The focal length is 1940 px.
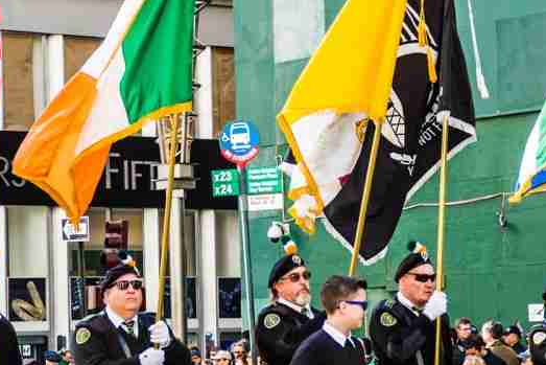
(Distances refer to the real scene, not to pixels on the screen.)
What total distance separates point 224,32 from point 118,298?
35601 millimetres

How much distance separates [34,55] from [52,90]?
97 centimetres

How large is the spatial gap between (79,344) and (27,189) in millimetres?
32090

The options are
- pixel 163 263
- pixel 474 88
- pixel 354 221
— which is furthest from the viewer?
pixel 474 88

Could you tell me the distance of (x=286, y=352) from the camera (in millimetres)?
10759

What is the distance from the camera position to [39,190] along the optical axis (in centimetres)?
4233

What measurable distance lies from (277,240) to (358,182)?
587 inches

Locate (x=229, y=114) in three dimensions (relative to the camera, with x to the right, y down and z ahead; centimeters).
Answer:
(-103, -159, 4535)

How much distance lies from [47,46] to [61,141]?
106 feet

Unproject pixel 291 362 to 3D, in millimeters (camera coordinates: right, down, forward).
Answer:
(94, 893, 9611)

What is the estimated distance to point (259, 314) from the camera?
11.2 meters

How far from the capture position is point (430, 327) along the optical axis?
10780 millimetres

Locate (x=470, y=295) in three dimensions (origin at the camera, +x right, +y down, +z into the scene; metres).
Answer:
(2.52, 1.44, 24.80)

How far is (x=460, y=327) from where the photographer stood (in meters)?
20.5

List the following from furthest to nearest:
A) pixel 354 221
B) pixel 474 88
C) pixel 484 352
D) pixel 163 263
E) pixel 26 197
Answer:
pixel 26 197
pixel 474 88
pixel 484 352
pixel 354 221
pixel 163 263

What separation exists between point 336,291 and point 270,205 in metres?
13.1

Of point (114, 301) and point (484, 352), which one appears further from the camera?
point (484, 352)

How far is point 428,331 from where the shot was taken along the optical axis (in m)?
10.7

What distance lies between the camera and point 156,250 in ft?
148

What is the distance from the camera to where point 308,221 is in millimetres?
12404

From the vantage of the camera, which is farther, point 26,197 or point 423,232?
point 26,197

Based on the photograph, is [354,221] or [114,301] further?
[354,221]

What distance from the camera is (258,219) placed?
97.4 feet
